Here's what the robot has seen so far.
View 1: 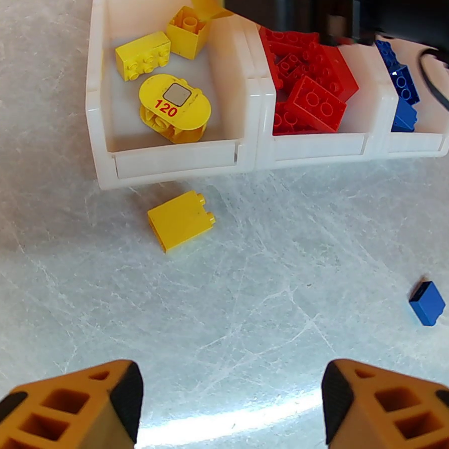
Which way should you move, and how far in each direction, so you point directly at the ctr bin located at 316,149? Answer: Correction is 0.090 metres to the right and 0.001 metres up.
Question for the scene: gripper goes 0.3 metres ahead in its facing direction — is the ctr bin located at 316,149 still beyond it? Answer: no
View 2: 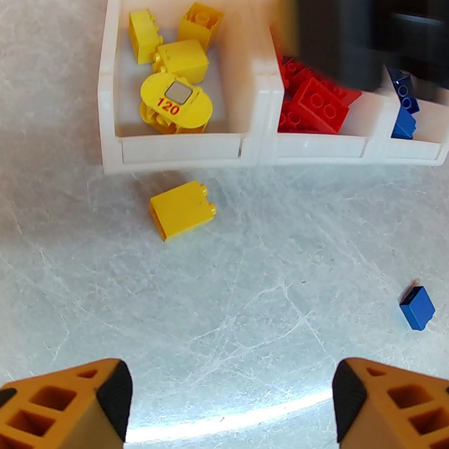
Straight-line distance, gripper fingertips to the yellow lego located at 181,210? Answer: I estimate 0.161 metres.
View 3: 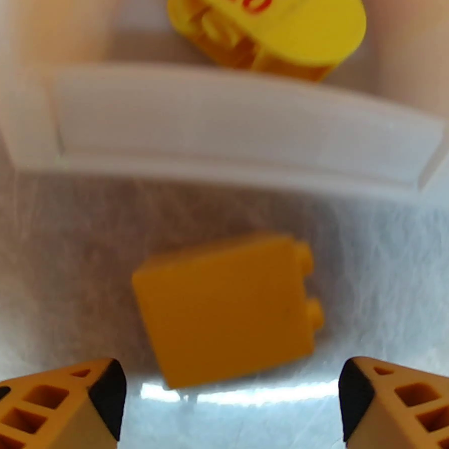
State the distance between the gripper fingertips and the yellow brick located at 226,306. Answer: 0.029 metres away.
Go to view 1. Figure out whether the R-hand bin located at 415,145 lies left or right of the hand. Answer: Hmm, right.
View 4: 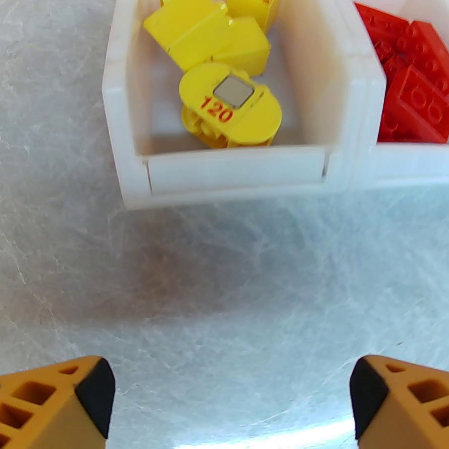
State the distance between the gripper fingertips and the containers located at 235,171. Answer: 0.096 metres.
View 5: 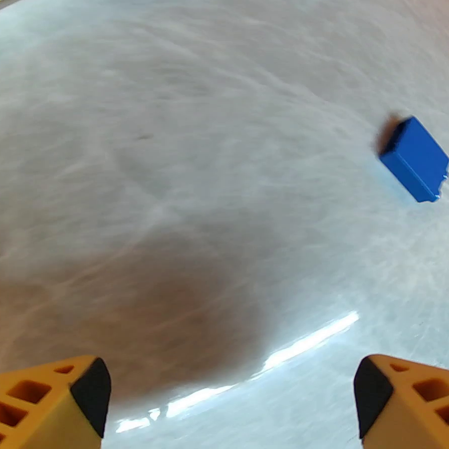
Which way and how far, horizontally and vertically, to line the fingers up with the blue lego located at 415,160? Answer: The offset is 0.111 metres to the right and 0.032 metres up.
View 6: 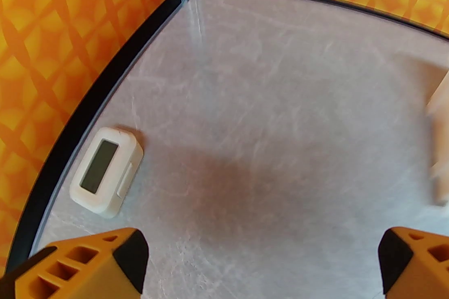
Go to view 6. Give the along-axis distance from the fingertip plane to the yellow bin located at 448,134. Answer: About 0.126 metres along the axis.
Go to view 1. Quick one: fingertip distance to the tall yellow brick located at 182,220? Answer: Roughly 0.157 metres.
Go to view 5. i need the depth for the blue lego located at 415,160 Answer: The depth is 0.157 metres.
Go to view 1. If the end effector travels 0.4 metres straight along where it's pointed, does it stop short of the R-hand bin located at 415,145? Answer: no
